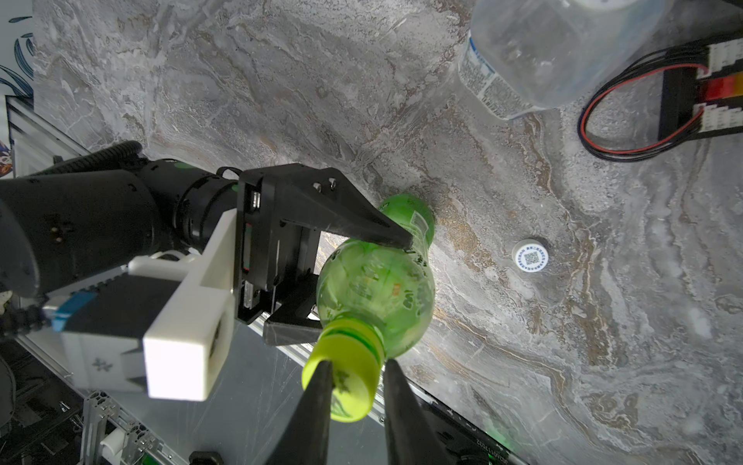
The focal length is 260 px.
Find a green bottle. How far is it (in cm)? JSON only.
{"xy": [375, 283], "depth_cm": 13.5}
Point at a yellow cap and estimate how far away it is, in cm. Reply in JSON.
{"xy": [349, 344], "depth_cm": 10.3}
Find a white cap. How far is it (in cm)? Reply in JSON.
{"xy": [530, 255], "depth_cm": 26.4}
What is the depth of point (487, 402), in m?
0.33
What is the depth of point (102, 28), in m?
0.35
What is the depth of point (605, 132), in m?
0.23
